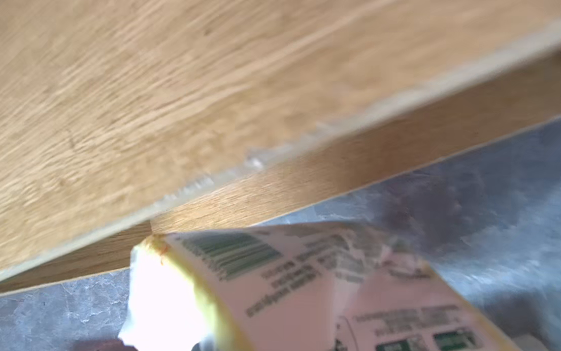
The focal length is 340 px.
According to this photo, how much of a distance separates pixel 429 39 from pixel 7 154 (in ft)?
0.484

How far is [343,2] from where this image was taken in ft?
0.246

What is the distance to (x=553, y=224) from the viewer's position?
7.84 inches

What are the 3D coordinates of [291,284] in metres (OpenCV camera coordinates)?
(0.003, 0.027, 0.093)

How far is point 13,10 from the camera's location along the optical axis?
0.131m

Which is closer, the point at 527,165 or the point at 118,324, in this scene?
the point at 527,165

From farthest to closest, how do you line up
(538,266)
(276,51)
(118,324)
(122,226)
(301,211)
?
(118,324) → (301,211) → (538,266) → (122,226) → (276,51)

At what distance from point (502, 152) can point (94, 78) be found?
218 millimetres

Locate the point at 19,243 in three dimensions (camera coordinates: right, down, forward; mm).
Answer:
(-95, 23, 119)

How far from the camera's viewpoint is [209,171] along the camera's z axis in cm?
8.7

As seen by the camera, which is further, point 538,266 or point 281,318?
point 538,266

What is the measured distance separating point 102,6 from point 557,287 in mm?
252

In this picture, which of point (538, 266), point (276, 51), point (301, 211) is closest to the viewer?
point (276, 51)

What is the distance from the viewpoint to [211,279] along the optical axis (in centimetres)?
8.6

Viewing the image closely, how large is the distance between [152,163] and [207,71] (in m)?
0.029

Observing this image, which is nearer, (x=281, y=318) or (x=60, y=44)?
(x=281, y=318)

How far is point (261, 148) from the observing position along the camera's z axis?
0.081 m

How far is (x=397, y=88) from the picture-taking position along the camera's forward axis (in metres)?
0.069

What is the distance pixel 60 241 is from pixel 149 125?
51mm

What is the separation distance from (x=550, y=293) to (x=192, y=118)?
21.6 centimetres

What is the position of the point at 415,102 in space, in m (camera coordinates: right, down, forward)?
(0.026, -0.014, 0.069)

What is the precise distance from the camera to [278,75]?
0.264ft

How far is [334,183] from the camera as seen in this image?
22.9 cm
